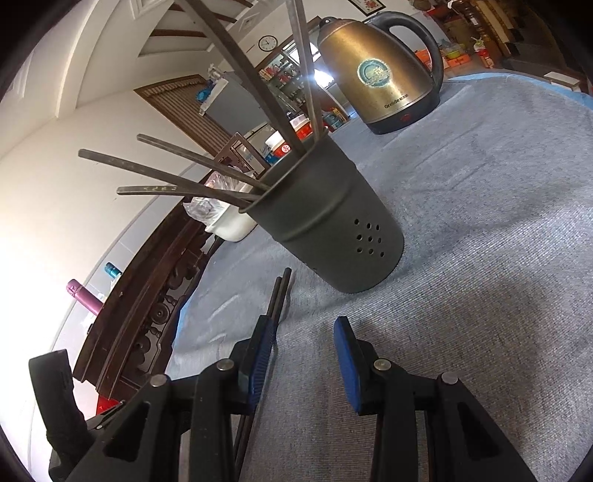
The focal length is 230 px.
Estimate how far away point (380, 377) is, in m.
0.073
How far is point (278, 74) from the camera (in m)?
3.224
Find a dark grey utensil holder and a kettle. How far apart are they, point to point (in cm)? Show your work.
Dark grey utensil holder: at (320, 208), depth ≈ 12.1 cm
Kettle: at (386, 82), depth ≈ 24.0 cm
Difference in the image plane ≈ 26.1 cm
Depth difference = 24.0 - 12.1 = 11.9 cm
Straight-line distance = sqrt(difference in the image plane^2 + depth difference^2) = sqrt(26.1^2 + 11.9^2) = 28.7 cm
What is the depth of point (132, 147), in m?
1.512
